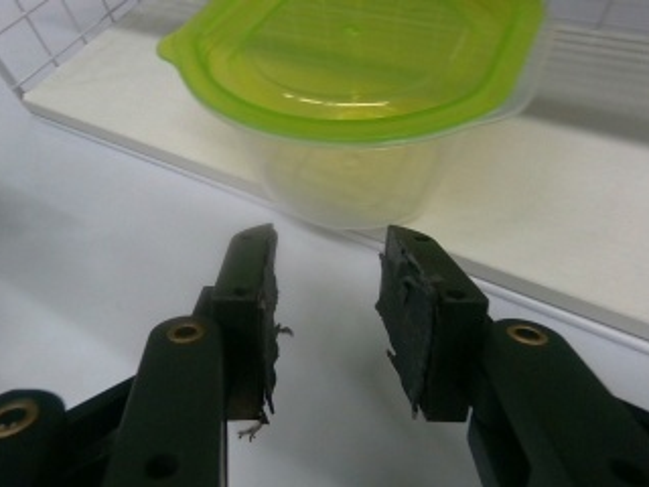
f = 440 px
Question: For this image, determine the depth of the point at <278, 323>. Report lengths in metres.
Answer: 0.163 metres.

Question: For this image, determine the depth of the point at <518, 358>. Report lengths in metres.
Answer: 0.070 metres.

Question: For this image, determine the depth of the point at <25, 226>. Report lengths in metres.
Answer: 0.195 metres.

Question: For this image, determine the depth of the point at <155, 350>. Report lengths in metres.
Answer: 0.067 metres.

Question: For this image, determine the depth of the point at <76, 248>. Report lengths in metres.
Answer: 0.187 metres.

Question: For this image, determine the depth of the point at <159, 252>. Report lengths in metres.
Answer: 0.183 metres.

